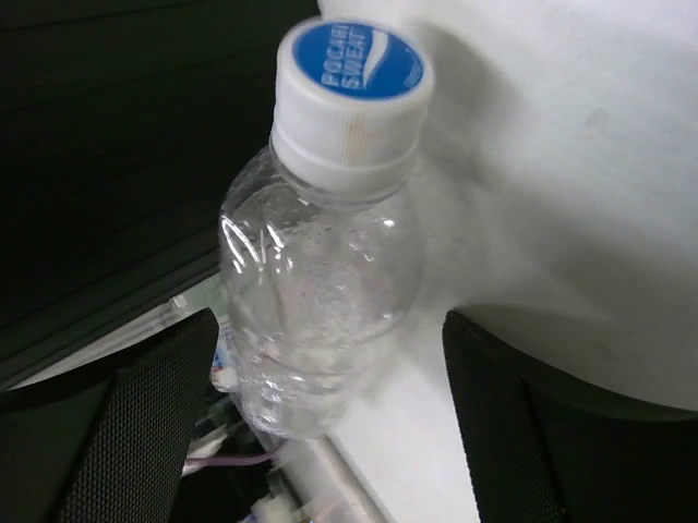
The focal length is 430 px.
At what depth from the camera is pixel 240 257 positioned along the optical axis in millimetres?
112

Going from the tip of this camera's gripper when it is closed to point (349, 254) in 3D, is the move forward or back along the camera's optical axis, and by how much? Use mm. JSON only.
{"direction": "back", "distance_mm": 40}

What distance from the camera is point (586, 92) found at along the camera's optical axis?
0.08 meters

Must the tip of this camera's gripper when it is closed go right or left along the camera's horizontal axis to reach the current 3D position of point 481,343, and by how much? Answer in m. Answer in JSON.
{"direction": "right", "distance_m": 0.040}

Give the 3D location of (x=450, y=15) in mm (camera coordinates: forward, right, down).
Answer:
(95, 23, -57)

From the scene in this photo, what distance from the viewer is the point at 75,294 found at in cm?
12.6

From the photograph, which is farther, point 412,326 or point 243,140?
point 412,326

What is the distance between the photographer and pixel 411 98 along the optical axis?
0.08m

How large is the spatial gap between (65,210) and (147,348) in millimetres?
41

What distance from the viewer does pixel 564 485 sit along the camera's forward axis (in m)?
0.07

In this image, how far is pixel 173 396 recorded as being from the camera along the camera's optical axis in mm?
111

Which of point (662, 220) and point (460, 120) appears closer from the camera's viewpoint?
point (662, 220)

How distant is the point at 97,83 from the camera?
0.10 m

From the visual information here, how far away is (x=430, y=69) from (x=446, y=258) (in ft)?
0.21

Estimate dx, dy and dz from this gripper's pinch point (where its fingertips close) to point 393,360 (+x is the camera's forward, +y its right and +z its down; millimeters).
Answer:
(55, 27, 27)

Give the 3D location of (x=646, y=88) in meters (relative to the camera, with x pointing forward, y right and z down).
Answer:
(0.071, 0.050, -0.030)

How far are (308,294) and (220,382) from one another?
27.0 cm

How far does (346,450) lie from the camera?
14.57 inches

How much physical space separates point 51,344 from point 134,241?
45mm

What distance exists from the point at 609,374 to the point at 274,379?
9.9 cm

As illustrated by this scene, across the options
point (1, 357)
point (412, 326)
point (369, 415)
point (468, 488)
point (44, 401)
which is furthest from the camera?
point (369, 415)

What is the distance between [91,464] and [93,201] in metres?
0.07

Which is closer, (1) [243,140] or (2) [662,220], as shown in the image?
(2) [662,220]

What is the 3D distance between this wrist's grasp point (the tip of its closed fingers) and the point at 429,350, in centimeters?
4.7

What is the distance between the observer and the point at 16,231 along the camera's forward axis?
4.04 inches

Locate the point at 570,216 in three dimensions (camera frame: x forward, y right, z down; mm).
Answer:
(93, 49, -11)

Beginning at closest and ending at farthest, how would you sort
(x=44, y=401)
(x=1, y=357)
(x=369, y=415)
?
(x=44, y=401) < (x=1, y=357) < (x=369, y=415)
